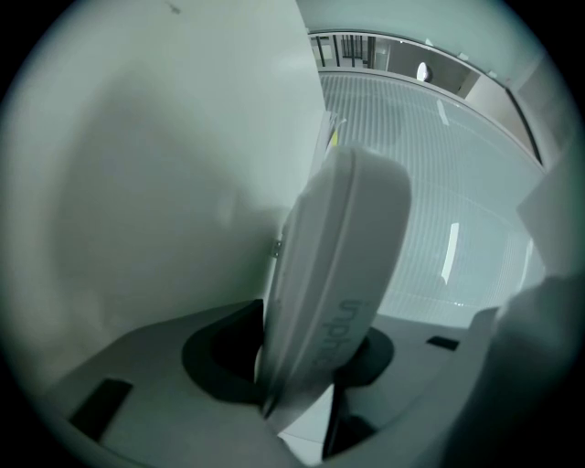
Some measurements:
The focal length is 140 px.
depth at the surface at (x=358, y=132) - 35.3 cm
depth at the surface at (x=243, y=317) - 6.5 cm
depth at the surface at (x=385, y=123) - 32.6 cm
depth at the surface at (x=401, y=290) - 33.6 cm
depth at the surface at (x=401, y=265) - 33.8 cm
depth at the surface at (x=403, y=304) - 33.2 cm
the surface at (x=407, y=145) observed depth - 31.2 cm
